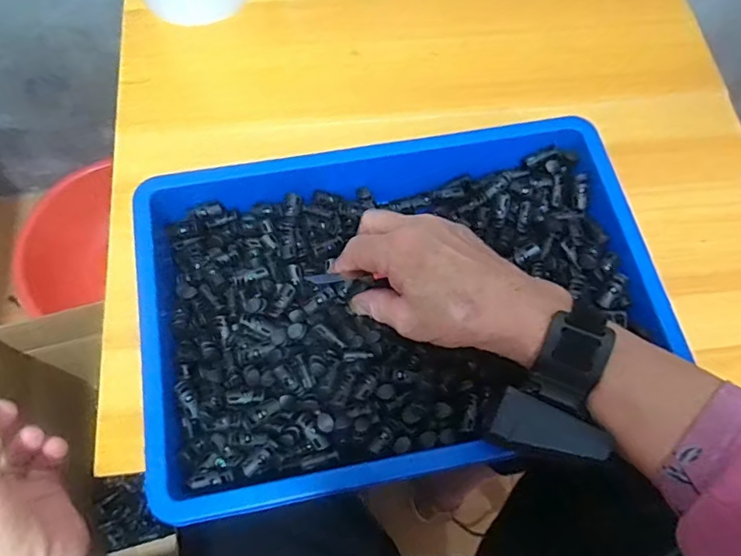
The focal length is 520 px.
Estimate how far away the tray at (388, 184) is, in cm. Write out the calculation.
Opposite edges: (123, 444), (684, 333)
True span ≈ 44.8 cm
Span in pixels = √((684 − 123)² + (444 − 333)²) = 572 px
Distance = focal length × true span / span in pixels = 520 × 44.8 / 572 = 40.7 cm
